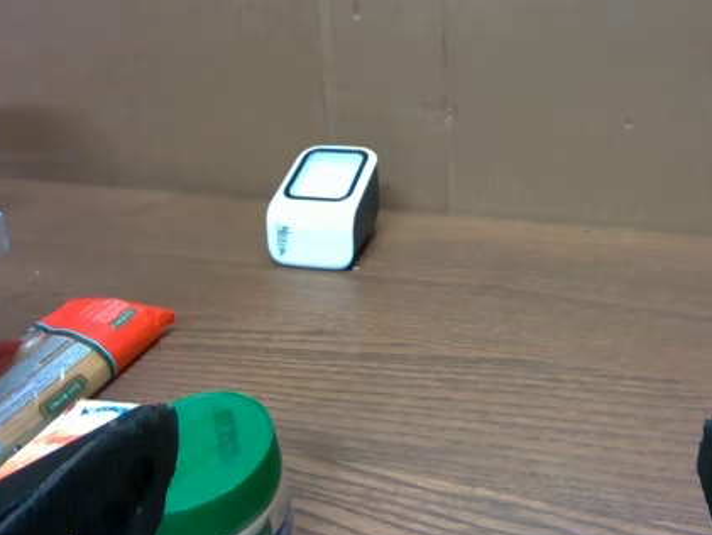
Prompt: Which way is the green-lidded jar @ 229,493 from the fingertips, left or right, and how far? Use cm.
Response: 8.1 left

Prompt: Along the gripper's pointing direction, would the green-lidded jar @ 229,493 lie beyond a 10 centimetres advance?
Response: No

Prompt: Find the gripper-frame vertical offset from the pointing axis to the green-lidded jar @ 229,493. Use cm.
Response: 10.6 down

